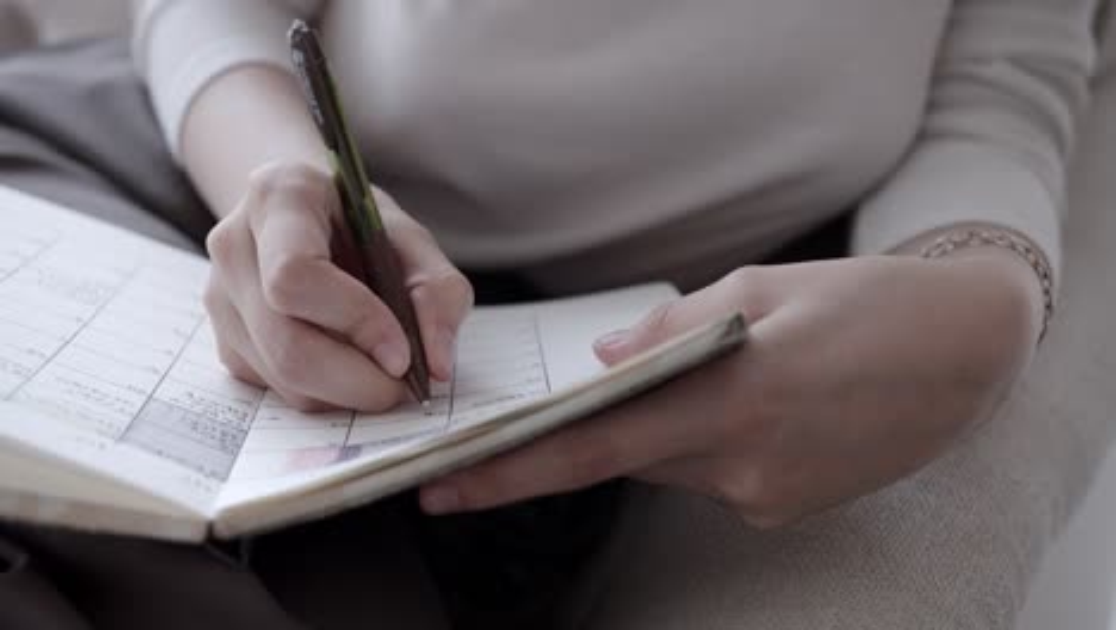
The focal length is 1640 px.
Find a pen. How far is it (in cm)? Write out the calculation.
Location: (358, 196)
Endpoints: (296, 20), (425, 402)
Size in the image = √((425 - 296)² + (402 - 20)²) = 403 px
Real size ≈ 13.0 cm
Distance = focal length · real size / size in the image = 1640 · 13.0 / 403 = 52.9 cm
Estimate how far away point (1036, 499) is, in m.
0.613
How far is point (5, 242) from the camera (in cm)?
60.6
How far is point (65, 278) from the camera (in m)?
0.595
